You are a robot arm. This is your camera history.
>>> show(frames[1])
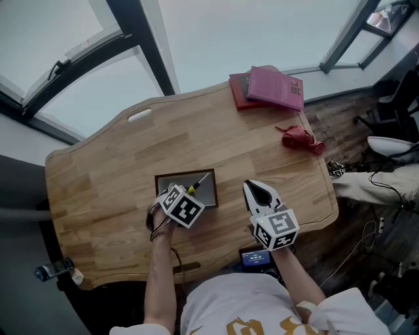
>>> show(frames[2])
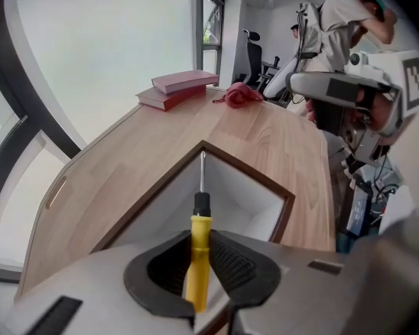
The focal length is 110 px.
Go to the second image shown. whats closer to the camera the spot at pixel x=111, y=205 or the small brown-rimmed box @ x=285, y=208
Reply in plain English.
In the comparison between the spot at pixel x=111, y=205 and the small brown-rimmed box @ x=285, y=208, the closer to the camera is the small brown-rimmed box @ x=285, y=208.
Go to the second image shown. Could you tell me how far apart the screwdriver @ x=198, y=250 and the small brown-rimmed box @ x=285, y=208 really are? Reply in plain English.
The screwdriver @ x=198, y=250 and the small brown-rimmed box @ x=285, y=208 are 0.096 m apart.
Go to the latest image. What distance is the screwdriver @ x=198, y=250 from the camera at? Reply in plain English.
In camera coordinates, the screwdriver @ x=198, y=250 has a depth of 0.097 m.
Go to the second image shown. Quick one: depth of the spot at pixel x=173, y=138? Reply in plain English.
From the look of it, the spot at pixel x=173, y=138 is 0.280 m from the camera.
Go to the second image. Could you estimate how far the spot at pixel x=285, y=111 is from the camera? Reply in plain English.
Along the camera's viewing axis, the spot at pixel x=285, y=111 is 0.423 m out.
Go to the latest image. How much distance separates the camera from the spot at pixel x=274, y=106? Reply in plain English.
The distance from the camera to the spot at pixel x=274, y=106 is 0.435 m.
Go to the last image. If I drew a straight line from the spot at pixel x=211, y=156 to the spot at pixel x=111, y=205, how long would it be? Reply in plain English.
The segment joining the spot at pixel x=211, y=156 and the spot at pixel x=111, y=205 has a length of 0.214 m.
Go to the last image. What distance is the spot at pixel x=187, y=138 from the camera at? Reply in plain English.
From where the picture was taken, the spot at pixel x=187, y=138 is about 0.282 m away.
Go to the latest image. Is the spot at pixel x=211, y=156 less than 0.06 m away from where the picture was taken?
no
